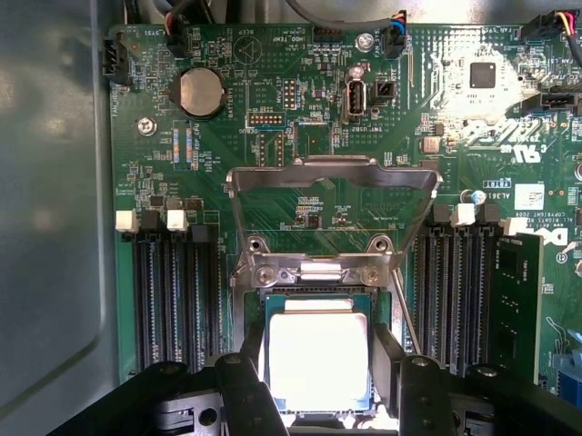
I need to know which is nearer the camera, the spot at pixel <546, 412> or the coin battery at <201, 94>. The spot at pixel <546, 412>
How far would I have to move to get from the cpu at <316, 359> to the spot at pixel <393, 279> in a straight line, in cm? 5 cm
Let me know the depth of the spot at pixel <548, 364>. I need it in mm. 164 mm
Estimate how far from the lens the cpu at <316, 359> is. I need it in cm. 16 cm
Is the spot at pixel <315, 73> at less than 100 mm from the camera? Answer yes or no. No
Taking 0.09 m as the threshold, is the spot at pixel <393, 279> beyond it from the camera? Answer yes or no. Yes
